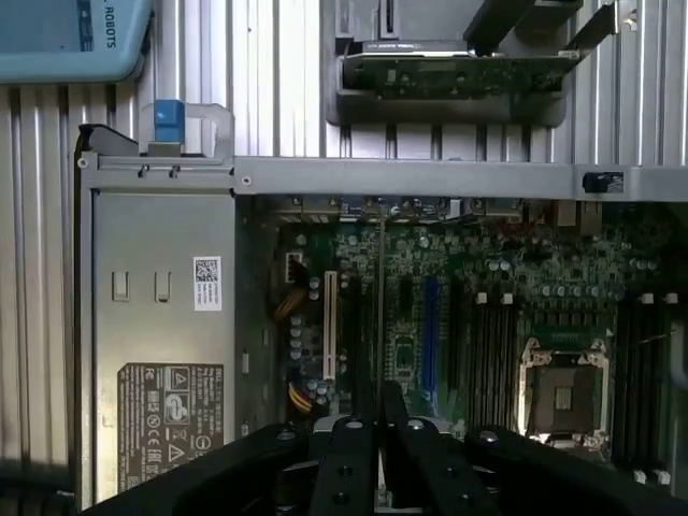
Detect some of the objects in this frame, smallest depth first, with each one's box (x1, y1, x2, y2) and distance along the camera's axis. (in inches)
- light blue plastic case: [0, 0, 153, 84], 12.7 in
- green motherboard: [278, 205, 686, 449], 13.8 in

